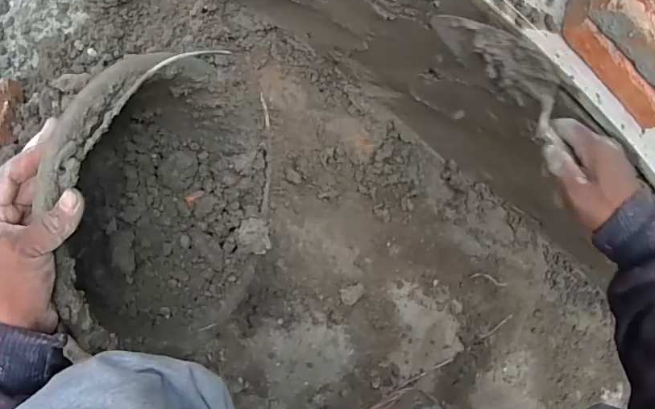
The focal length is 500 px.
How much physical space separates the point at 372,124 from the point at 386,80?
0.237 feet

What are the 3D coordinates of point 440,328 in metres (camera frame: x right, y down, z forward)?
(0.165, 0.176, 0.686)

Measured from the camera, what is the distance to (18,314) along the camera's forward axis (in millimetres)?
246

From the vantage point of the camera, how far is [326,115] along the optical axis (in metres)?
0.652

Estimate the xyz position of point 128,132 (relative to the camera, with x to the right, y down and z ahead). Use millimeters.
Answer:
(-193, -71, 452)

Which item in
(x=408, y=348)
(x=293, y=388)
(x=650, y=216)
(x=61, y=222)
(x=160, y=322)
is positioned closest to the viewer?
(x=61, y=222)

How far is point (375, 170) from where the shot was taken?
2.145 ft

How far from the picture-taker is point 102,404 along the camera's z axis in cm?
21.2

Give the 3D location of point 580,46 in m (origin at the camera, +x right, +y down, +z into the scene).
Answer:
(0.251, -0.153, 0.423)

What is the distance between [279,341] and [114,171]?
275 mm

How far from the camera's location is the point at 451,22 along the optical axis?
0.386 m

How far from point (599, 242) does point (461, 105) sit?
268 millimetres

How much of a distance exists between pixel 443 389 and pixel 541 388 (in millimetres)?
226

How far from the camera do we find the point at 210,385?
27.9 cm

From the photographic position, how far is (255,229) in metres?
0.466

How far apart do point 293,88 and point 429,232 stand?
10.71 inches

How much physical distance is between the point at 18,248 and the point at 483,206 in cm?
63.6

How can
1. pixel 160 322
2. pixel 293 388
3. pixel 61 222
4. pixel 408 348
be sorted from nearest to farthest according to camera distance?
pixel 61 222 → pixel 160 322 → pixel 293 388 → pixel 408 348

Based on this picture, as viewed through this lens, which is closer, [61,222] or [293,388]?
[61,222]

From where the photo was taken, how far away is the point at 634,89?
427 millimetres

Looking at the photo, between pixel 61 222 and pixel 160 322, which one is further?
pixel 160 322

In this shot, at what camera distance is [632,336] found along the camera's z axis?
1.106ft
